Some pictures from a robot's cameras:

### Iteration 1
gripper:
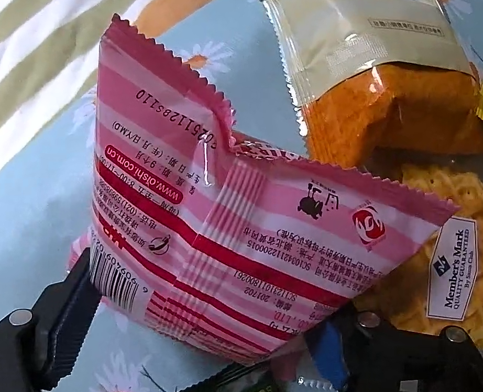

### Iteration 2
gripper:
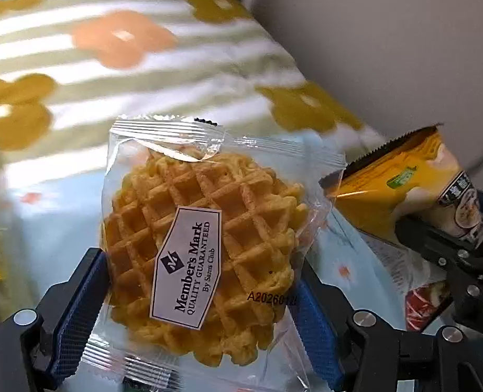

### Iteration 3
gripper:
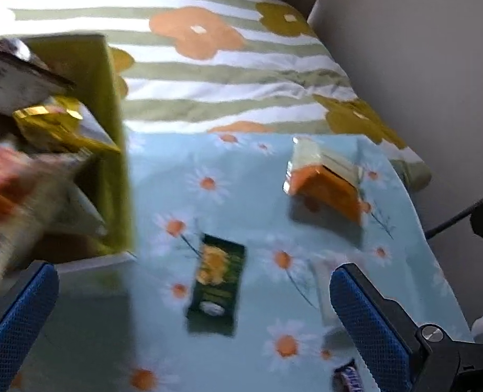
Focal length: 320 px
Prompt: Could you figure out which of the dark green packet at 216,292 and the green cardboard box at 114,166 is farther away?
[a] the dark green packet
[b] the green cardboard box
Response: a

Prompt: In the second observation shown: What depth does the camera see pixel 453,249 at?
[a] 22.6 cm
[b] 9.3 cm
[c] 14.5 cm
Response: c

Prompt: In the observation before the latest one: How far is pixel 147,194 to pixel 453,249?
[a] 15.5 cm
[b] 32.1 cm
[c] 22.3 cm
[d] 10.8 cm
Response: a

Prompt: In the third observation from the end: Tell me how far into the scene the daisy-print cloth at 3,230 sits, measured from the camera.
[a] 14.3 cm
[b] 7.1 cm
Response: a

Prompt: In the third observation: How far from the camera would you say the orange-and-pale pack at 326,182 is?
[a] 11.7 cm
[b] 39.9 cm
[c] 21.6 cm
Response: b

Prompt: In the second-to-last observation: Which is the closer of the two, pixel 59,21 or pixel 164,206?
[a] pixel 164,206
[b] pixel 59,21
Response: a

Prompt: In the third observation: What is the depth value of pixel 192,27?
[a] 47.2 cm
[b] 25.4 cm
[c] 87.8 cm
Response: c

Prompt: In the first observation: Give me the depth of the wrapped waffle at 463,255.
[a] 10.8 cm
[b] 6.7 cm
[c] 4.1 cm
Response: a

